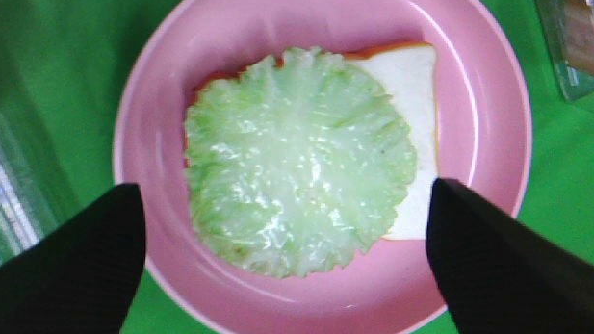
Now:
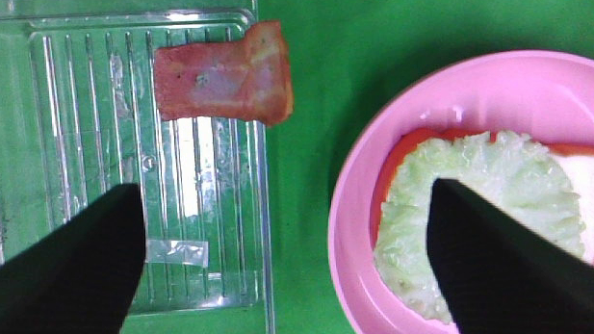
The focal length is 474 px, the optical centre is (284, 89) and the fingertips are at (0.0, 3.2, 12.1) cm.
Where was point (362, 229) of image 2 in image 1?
[183, 204]
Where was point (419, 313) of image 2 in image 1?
[268, 274]
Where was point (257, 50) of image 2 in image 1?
out of view
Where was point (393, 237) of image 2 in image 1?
[208, 203]
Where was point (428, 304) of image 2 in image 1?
[276, 263]
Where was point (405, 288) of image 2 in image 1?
[243, 253]
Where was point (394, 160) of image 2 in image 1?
[184, 118]
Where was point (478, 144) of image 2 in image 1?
[266, 72]
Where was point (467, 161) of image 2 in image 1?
[261, 94]
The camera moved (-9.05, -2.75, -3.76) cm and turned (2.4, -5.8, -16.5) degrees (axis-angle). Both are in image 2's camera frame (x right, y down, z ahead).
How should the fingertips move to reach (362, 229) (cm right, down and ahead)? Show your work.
Same point in image 1: (183, 204)
Lens distortion: small
With the camera's turn undone = (183, 204) rotated by (-2.4, 5.8, 16.5) degrees = (200, 196)
Shift in x = 200 − 362 = -162 px
Pixels from centre = 200 − 284 = -84 px
Depth = (focal length × move right − pixels from centre × move ahead) ÷ shift = (474 × (-9.05) − (-84) × (-3.76)) ÷ (-162) = (-4289.7 − 315.84) ÷ (-162) = -4605.54 ÷ (-162) = 28.4 cm
Right of the camera = (x − centre x) × depth ÷ focal length = (362 − 284) × 28.4 ÷ 474 = 4.7 cm
Down from the camera = (y − centre y) × depth ÷ focal length = (229 − 89) × 28.4 ÷ 474 = 8.4 cm
From the fingertips = (right, down, depth) − fingertips = (4.7, 8.4, 28.4) − (0.0, 3.2, 12.1) = (4.7, 5.2, 16.3) cm
Between the fingers? no
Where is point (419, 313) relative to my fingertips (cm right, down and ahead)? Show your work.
Same point in image 1: (268, 274)
Lens distortion: small
With the camera's turn undone = (268, 274) rotated by (-2.4, 5.8, 16.5) degrees = (260, 291)
Shift in x = 260 − 419 = -159 px
Pixels from centre = 260 − 284 = -24 px
Depth = (focal length × move right − pixels from centre × move ahead) ÷ shift = (474 × (-9.05) − (-24) × (-3.76)) ÷ (-159) = (-4289.7 − 90.24) ÷ (-159) = -4379.94 ÷ (-159) = 27.5 cm
Right of the camera ≈ 7.7 cm
Down from the camera ≈ 12.8 cm
From the fingertips = (right, down, depth) − fingertips = (7.7, 12.8, 27.5) − (0.0, 3.2, 12.1) = (7.7, 9.6, 15.4) cm
Between the fingers? no
